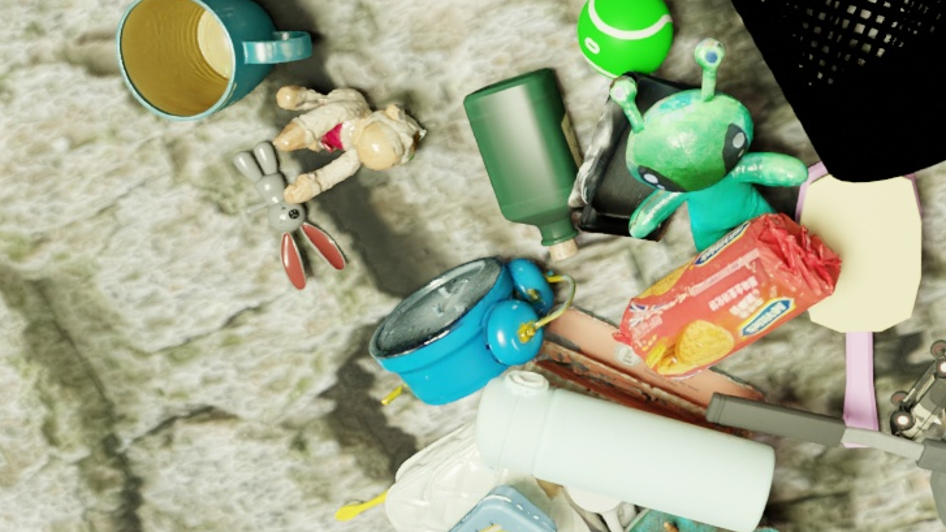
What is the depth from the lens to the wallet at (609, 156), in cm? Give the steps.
Edges: (658, 76), (592, 233)
Real span across the line of sight ≈ 11.9 cm
Span in the image = √((658 − 592)² + (233 − 76)²) = 170 px
Focal length ≈ 1190 px
Depth = focal length × real span / span in the image = 1190 × 11.9 / 170 = 83.3 cm
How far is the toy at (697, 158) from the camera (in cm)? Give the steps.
Edges: (618, 78), (710, 245)
Real span across the line of sight ≈ 13.0 cm
Span in the image = √((710 − 618)² + (245 − 78)²) = 191 px
Depth = focal length × real span / span in the image = 1190 × 13.0 / 191 = 81.0 cm
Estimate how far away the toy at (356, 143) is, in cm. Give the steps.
Edges: (271, 142), (418, 142)
Real span across the line of sight ≈ 10.7 cm
Span in the image = 418 − 271 = 147 px
Depth = focal length × real span / span in the image = 1190 × 10.7 / 147 = 86.6 cm
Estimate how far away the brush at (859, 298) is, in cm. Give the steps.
Edges: (858, 182), (858, 427)
Real span across the line of sight ≈ 18.0 cm
Span in the image = 427 − 182 = 245 px
Depth = focal length × real span / span in the image = 1190 × 18.0 / 245 = 87.4 cm
